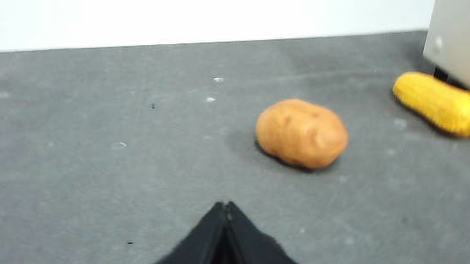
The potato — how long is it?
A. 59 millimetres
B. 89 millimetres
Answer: B
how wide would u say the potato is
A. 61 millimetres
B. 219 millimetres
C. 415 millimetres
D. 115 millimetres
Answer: A
